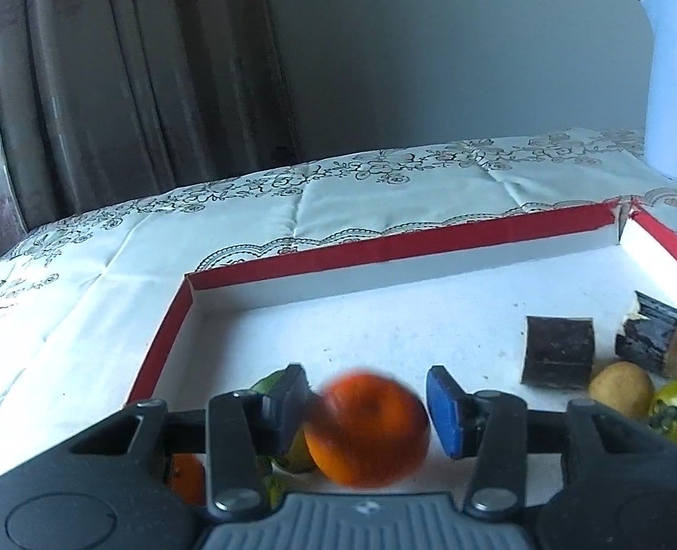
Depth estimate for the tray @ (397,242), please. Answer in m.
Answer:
Approximately 0.278 meters
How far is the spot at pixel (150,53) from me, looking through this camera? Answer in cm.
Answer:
Approximately 77.4 centimeters
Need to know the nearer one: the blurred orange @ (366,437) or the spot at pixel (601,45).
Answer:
The blurred orange @ (366,437)
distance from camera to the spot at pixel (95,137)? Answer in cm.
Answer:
Approximately 69.7 centimeters
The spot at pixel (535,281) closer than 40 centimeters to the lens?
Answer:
Yes
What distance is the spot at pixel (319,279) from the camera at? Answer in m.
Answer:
Approximately 0.284 meters
